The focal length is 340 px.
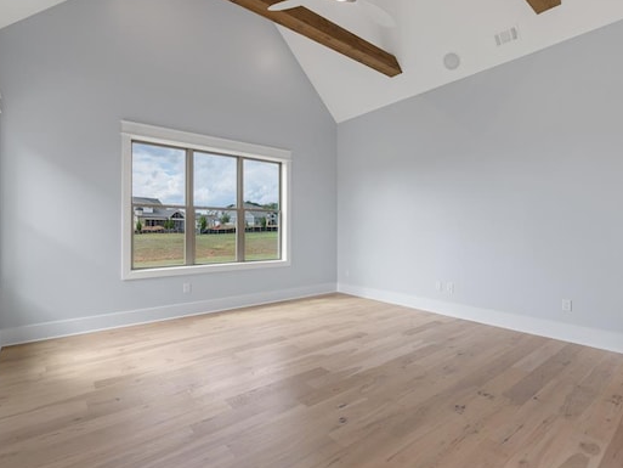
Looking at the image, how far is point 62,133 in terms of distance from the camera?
3.82 meters

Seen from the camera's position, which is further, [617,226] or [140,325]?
[140,325]

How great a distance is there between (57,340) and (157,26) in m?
3.77

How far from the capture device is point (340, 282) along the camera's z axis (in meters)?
6.14

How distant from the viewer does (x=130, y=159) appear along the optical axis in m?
4.19

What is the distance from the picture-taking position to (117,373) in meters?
2.85

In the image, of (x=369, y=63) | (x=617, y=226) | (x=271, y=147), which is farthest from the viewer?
(x=271, y=147)

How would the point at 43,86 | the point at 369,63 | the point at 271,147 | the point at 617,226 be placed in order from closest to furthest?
the point at 617,226
the point at 43,86
the point at 369,63
the point at 271,147

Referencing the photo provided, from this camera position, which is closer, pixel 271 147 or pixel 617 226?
pixel 617 226

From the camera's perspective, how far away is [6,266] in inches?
141

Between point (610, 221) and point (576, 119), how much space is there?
107 cm

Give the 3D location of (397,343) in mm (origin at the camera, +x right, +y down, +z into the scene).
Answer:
(881, 1102, 3366)

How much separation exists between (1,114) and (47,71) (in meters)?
0.62

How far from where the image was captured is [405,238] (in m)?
5.00

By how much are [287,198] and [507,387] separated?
13.5ft

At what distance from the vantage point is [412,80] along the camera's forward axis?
4.65 meters

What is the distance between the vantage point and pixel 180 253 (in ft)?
15.6

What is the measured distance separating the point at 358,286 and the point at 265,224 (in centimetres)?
188

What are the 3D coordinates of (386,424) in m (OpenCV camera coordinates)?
(0.45, 1.13, 1.98)

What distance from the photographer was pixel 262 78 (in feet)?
17.2

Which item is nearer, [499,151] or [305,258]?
[499,151]

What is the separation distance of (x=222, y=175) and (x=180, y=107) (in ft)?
3.42

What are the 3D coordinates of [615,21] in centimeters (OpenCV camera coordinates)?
(282, -197, 295)
